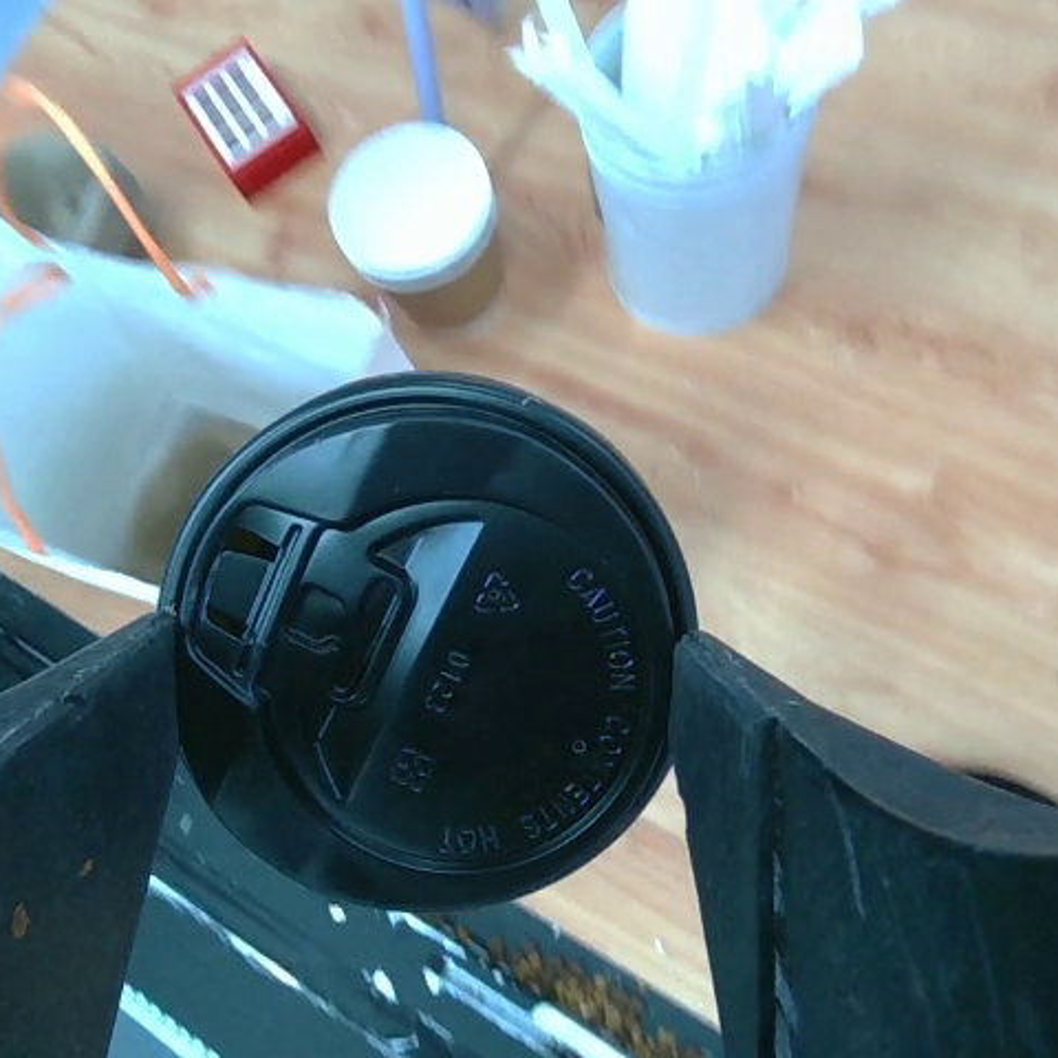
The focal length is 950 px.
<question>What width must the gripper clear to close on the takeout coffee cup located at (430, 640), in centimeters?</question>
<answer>It's about 7.8 centimeters across.</answer>
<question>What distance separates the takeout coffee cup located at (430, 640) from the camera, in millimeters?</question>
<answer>Approximately 143 millimeters.</answer>
